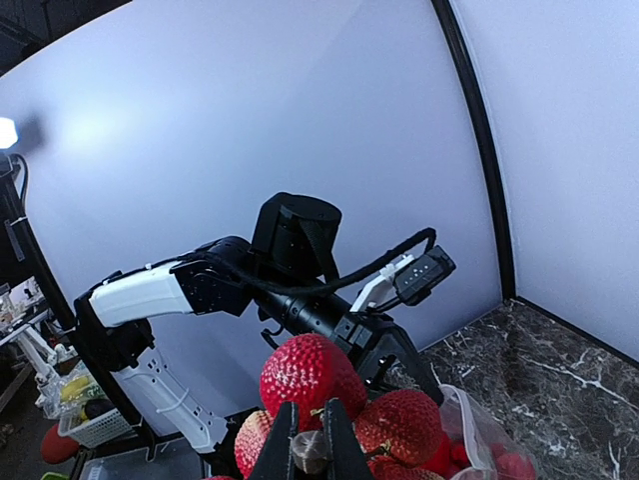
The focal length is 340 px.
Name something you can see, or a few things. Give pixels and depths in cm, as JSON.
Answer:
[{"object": "bag", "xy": [479, 436], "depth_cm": 21.9}]

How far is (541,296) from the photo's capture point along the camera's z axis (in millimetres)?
709

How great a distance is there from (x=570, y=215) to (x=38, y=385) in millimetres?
1691

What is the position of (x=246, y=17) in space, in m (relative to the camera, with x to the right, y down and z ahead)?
(-0.123, -0.428, 0.555)

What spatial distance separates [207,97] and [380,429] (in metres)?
0.62

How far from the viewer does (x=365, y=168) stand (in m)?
0.68

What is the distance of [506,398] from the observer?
1.708 feet

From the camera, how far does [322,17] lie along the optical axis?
58.7cm

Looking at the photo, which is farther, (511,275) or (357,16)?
(511,275)

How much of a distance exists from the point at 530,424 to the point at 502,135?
598mm

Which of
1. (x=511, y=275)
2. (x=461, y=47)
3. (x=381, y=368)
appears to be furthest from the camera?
(x=511, y=275)

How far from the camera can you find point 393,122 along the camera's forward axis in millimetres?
668

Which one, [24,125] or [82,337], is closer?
[82,337]

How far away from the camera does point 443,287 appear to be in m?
0.78

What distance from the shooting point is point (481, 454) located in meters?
0.21

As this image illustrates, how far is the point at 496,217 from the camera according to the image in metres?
0.76

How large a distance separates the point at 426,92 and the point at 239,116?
1.324 feet

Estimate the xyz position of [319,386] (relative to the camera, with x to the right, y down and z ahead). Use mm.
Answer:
(3, 47, 103)
